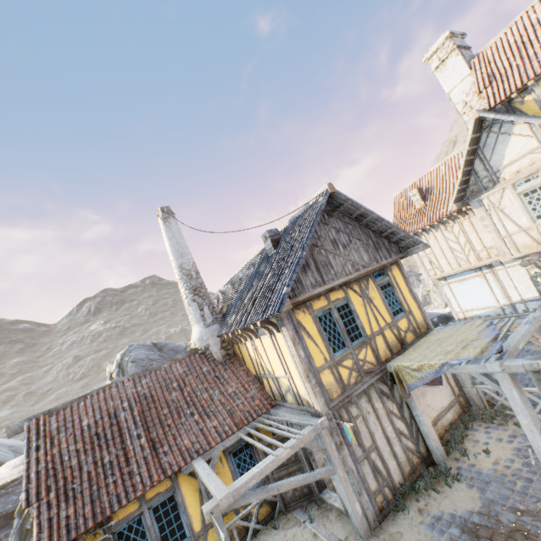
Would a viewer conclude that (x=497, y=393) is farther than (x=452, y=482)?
Yes

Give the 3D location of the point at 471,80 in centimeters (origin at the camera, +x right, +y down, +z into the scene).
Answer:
(935, -884, 1265)

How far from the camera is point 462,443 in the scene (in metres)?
8.28

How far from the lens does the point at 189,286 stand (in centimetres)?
1150

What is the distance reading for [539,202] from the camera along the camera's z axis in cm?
1032

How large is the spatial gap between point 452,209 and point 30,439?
17712 millimetres

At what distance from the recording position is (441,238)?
15.0 m

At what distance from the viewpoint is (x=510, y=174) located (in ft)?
36.0

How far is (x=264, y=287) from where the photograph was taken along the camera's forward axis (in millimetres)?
8586

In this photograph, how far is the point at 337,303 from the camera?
8430 millimetres

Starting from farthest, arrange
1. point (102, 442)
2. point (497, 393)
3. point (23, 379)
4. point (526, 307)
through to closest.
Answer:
point (23, 379) → point (526, 307) → point (497, 393) → point (102, 442)

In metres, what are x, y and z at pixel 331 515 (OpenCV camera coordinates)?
(1.72, 6.97, 7.71)

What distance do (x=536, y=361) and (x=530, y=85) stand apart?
10336 mm

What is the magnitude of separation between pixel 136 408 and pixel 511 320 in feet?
38.4

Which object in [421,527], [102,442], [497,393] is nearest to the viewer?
[421,527]

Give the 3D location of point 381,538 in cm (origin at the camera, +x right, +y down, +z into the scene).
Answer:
(264, 639, 649)

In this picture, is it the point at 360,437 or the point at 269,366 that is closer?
the point at 360,437

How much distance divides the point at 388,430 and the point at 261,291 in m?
5.48

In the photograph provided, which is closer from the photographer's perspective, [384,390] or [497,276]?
[384,390]

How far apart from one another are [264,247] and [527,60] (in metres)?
12.2

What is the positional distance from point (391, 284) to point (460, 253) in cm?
735

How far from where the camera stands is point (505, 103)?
10.6m

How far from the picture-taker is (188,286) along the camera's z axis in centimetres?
1151
